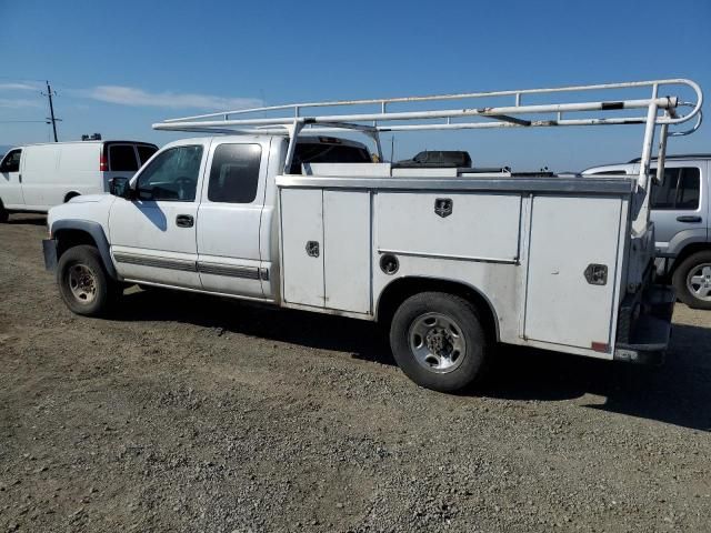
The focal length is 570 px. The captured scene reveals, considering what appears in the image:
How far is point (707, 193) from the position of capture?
7328 millimetres

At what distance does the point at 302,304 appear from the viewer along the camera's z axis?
5.06 meters

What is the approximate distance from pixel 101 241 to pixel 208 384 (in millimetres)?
2531

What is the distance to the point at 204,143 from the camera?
5621 millimetres

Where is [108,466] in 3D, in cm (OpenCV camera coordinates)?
(-148, 120, 342)

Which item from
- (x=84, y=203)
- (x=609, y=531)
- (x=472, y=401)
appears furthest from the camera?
(x=84, y=203)

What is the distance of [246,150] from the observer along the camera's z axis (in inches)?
210

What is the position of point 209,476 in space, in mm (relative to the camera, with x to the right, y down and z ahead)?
(-848, 1222, 3320)

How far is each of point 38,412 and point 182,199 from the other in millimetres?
2385

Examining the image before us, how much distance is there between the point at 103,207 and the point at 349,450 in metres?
4.19

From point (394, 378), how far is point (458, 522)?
2.00 m

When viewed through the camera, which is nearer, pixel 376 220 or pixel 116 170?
pixel 376 220

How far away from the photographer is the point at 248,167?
5285 mm

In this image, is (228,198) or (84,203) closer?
(228,198)

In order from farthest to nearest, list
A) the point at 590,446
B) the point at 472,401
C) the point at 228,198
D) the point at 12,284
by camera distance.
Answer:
1. the point at 12,284
2. the point at 228,198
3. the point at 472,401
4. the point at 590,446

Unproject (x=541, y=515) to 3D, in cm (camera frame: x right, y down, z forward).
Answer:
(97, 131, 299)

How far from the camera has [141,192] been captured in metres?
5.96

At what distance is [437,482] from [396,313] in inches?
64.0

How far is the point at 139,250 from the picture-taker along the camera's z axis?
6.02 m

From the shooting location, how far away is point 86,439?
3.75m

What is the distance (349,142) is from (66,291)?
372cm

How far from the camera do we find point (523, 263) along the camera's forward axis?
13.2 feet
